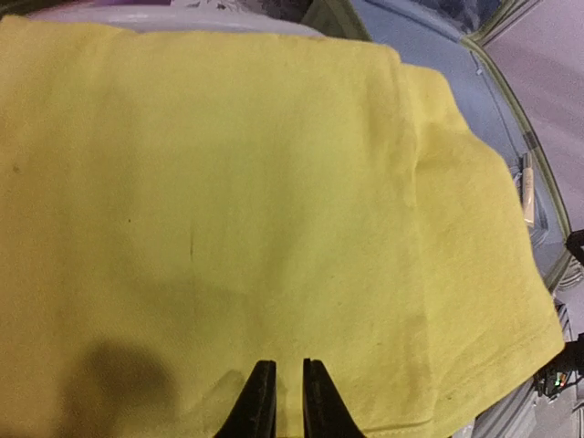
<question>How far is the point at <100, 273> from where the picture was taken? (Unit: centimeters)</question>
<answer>11.2</answer>
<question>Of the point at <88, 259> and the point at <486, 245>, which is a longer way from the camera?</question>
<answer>point at <486, 245></answer>
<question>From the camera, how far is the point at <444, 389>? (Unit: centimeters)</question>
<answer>12.6</answer>
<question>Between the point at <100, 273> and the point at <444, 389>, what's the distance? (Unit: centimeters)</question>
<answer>17.0</answer>
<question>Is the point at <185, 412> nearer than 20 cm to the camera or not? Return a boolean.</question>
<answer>True</answer>
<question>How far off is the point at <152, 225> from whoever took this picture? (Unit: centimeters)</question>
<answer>12.2</answer>
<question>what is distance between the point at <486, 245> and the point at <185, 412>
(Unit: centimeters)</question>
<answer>17.1</answer>
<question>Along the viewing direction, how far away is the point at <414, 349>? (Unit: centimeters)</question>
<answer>12.9</answer>
